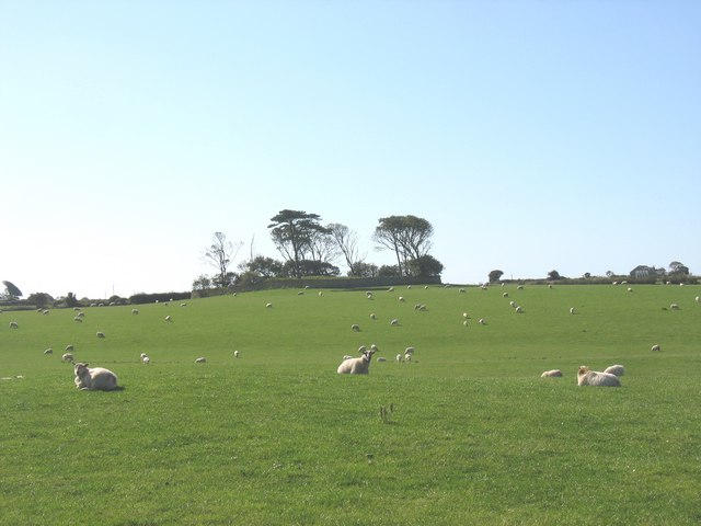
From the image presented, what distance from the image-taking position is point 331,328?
175 ft

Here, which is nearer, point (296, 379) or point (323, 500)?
point (323, 500)

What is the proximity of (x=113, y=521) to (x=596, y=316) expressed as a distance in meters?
48.8

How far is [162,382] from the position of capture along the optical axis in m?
19.1

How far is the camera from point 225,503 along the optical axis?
35.5 feet

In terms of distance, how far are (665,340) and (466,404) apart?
32633mm

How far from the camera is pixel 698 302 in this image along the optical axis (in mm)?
57500

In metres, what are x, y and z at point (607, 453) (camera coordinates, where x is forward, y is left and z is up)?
(13.17, -4.74, -3.51)

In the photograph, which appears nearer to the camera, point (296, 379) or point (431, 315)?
point (296, 379)

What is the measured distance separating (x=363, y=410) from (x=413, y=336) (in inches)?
1297

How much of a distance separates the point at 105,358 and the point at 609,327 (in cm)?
3337

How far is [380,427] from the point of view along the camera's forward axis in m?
14.4

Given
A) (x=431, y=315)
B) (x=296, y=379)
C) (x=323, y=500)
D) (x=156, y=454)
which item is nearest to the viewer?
(x=323, y=500)

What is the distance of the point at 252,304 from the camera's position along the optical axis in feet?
235

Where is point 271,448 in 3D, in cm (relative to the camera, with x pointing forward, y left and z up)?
(1309, 146, -341)

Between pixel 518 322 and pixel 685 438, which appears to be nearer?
pixel 685 438

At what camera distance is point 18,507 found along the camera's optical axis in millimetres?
10797

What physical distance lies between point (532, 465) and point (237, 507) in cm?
519

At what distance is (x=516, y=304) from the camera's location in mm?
60812

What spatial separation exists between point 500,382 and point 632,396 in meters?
3.80

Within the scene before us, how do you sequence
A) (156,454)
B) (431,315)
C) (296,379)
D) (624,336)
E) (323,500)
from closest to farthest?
(323,500), (156,454), (296,379), (624,336), (431,315)

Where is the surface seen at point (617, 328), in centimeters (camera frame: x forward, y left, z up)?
(4884, -1827, -446)

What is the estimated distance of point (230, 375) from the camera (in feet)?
67.9
